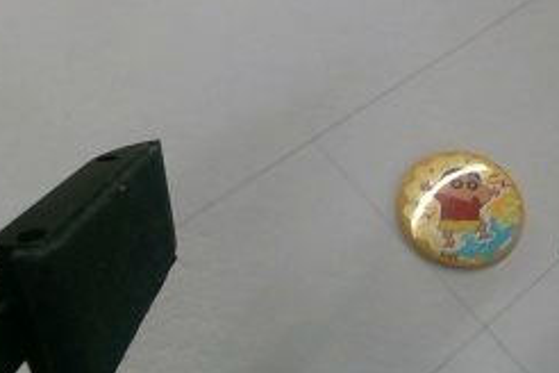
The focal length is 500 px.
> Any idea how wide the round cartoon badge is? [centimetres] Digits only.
4.3
